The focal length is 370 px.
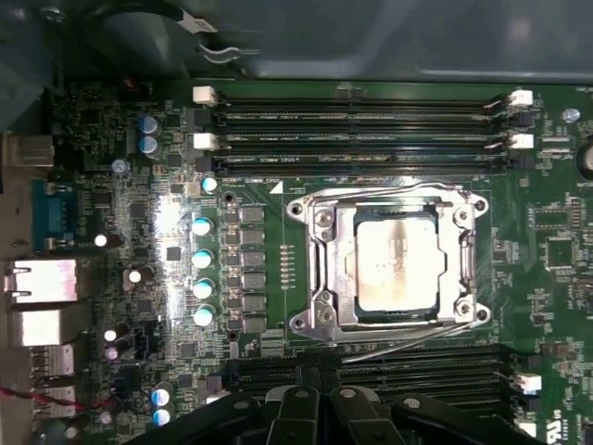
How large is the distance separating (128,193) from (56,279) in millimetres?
50

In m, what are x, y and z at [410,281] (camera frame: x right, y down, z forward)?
(0.056, 0.026, 0.178)

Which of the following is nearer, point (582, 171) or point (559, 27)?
point (559, 27)

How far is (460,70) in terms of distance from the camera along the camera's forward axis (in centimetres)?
17.8

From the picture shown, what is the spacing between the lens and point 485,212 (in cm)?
19.0

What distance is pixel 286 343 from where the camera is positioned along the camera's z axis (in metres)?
0.180

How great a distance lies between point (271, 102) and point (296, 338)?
11.6 cm

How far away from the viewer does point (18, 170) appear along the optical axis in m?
0.148

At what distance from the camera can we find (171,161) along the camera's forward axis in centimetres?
17.4

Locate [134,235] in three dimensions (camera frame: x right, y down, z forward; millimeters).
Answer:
(-77, 4, 174)

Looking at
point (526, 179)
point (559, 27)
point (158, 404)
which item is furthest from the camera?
point (526, 179)

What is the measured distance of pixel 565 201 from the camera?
19.4cm

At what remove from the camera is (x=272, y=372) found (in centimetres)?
17.5

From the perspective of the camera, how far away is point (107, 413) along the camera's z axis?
162 millimetres

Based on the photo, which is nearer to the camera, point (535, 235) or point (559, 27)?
point (559, 27)

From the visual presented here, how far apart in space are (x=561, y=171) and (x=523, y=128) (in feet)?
0.132

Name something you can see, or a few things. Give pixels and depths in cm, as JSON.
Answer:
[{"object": "cpu", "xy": [394, 261], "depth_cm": 17.7}, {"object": "green motherboard", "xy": [269, 185], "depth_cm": 17.9}, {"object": "thin metal lever", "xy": [376, 354], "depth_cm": 18.3}]

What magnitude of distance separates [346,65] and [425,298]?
0.389 ft
